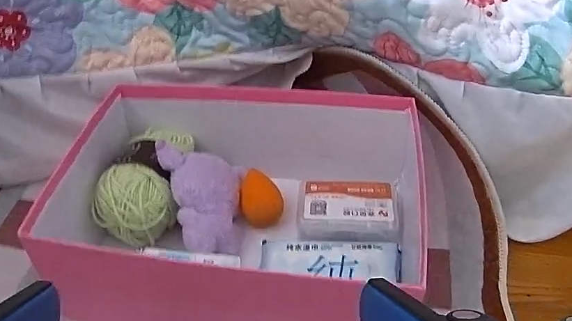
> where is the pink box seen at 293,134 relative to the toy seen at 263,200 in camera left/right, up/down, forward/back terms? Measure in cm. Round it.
right: 3cm, up: 6cm, forward: 2cm
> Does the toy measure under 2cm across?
no
